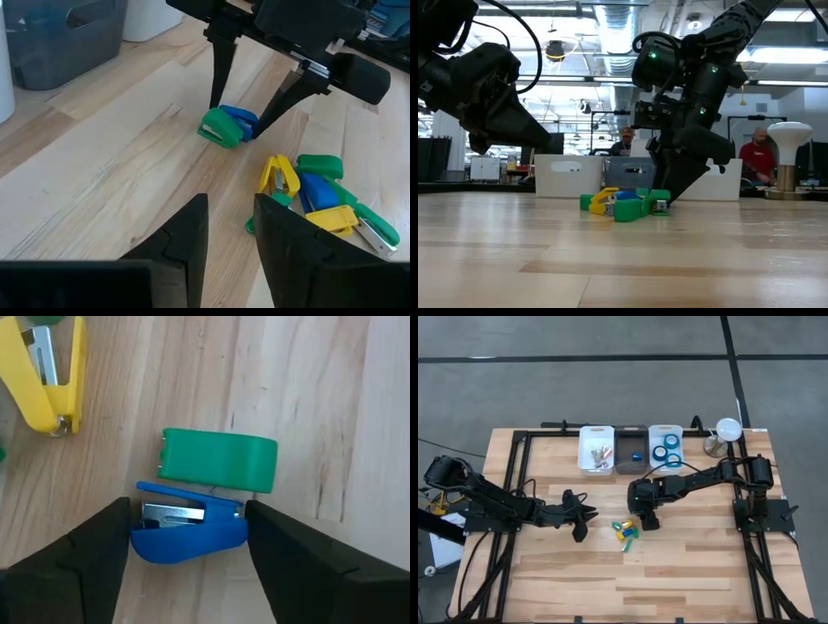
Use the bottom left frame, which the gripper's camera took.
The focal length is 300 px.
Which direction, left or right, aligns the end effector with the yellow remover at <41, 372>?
Left for the yellow remover at <41, 372>.
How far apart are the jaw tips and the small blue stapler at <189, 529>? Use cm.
That's about 1.4 cm.
